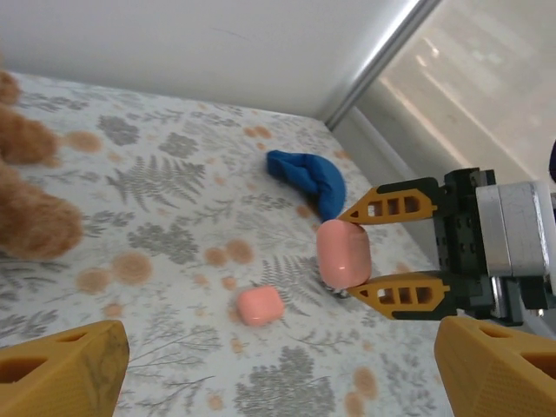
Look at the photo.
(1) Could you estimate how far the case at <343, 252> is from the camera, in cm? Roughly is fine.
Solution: ~22 centimetres
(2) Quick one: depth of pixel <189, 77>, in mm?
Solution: ~656 millimetres
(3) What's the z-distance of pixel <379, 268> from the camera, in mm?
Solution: ~627 millimetres
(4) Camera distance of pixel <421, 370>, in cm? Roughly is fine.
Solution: ~51 centimetres
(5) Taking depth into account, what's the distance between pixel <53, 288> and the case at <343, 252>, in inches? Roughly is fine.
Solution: ~11 inches
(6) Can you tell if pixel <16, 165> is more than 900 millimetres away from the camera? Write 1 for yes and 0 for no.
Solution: 0
